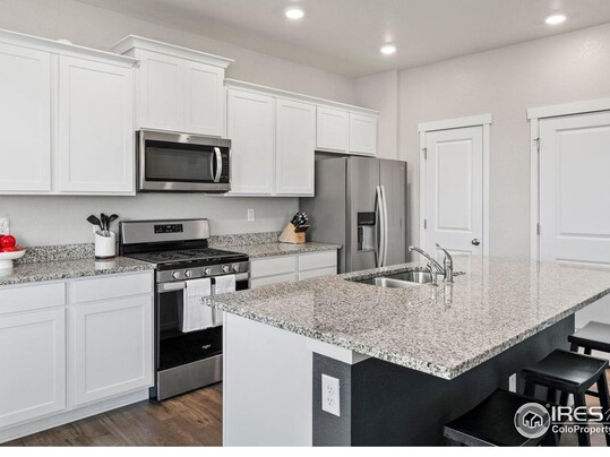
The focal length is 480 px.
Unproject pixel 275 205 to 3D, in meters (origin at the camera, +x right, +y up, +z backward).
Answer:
(-0.28, 0.22, -4.55)

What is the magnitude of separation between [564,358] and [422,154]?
9.83 feet

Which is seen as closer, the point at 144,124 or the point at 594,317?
the point at 144,124

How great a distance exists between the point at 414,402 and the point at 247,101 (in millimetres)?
2832

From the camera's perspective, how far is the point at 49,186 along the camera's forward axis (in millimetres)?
2826

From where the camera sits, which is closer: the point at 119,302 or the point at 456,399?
the point at 456,399

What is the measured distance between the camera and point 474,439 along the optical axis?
5.13ft

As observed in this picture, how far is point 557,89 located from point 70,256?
395 cm

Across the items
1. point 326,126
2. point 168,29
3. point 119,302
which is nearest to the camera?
point 119,302

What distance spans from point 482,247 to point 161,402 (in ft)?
10.0

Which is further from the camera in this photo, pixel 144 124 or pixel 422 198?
pixel 422 198

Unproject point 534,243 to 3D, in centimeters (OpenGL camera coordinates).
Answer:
(194, -13, -416)

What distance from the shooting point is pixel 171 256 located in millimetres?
3352

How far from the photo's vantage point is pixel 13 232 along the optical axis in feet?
9.69

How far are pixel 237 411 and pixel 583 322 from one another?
10.5 feet

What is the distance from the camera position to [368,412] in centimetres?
158

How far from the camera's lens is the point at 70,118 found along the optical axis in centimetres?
289

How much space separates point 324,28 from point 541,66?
1864 millimetres

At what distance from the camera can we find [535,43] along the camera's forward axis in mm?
4098

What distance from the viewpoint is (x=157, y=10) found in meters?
3.41

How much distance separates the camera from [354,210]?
4.27m

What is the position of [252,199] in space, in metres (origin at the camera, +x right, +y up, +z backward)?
(-0.47, 0.26, -4.36)

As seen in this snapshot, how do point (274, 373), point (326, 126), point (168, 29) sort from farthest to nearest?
point (326, 126) → point (168, 29) → point (274, 373)
